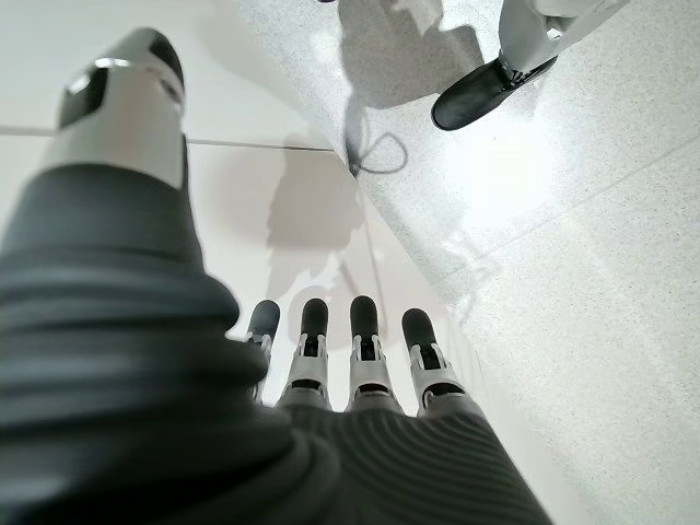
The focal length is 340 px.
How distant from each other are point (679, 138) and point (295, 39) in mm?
589

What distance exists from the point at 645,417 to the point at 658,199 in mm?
374

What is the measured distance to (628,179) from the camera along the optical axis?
0.527 m

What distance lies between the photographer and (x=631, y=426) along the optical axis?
0.611 metres

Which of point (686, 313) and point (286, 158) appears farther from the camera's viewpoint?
point (686, 313)

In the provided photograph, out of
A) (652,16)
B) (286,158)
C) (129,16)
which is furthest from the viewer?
(652,16)

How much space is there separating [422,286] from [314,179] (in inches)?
9.46

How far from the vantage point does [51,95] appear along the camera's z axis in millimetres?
143

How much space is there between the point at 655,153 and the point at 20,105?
70.8cm

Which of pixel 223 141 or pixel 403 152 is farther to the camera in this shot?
pixel 403 152

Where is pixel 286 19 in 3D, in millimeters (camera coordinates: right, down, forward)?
(-65, -367, 574)

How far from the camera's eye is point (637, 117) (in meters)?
0.506

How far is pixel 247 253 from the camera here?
190mm

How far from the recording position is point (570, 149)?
53.3 centimetres

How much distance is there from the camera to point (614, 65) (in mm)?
497

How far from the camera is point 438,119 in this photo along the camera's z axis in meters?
0.547

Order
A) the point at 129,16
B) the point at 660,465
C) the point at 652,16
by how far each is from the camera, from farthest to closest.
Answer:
the point at 660,465 → the point at 652,16 → the point at 129,16

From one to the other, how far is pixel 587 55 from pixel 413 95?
0.239m

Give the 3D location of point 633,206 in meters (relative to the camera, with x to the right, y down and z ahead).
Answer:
(0.465, -0.056, 0.534)

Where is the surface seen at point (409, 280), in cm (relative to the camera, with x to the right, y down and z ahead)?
(11.0, 5.0, 45.2)

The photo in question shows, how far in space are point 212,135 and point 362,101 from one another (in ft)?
1.321

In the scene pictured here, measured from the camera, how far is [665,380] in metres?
0.582
